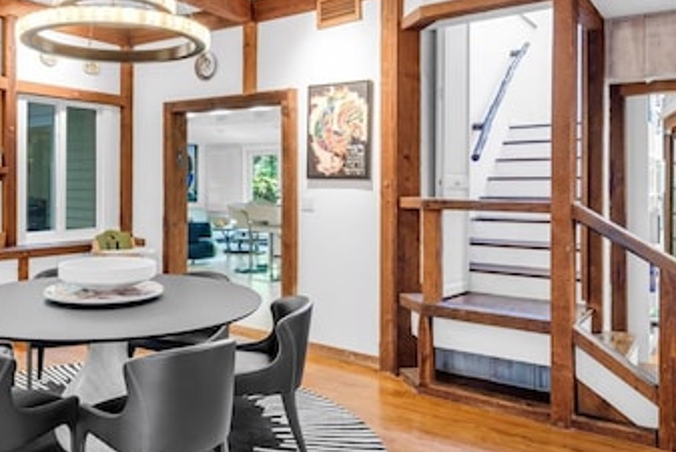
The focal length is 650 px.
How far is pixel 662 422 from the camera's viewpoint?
3.65 metres

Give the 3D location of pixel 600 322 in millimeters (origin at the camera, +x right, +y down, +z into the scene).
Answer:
(1857, 681, 5157)

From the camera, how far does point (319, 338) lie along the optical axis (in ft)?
16.9

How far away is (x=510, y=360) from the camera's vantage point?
4355 millimetres

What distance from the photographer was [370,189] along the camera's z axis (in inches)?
191

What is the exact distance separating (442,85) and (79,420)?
3.62 metres

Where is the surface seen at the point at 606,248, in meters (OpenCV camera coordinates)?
(1.91, 0.14, 5.16)

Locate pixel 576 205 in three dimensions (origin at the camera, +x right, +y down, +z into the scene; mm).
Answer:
(1277, -123, 3836)

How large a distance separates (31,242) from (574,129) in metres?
4.24

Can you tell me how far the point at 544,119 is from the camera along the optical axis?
652 cm

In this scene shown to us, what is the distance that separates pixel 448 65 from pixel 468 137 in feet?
1.98

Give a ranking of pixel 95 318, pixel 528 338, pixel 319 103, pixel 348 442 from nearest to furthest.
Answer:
pixel 95 318
pixel 348 442
pixel 528 338
pixel 319 103

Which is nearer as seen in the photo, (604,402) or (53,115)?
(604,402)

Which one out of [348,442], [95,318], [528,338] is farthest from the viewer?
[528,338]

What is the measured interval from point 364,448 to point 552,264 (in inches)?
58.7

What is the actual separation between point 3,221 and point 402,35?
11.4ft

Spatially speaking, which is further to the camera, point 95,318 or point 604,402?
point 604,402

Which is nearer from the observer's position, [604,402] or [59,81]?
[604,402]

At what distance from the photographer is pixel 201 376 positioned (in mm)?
2264

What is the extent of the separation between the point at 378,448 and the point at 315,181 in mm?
2295

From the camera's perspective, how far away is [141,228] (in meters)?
6.01

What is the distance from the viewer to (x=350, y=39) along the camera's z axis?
4890 millimetres

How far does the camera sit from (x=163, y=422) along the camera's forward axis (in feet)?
7.32
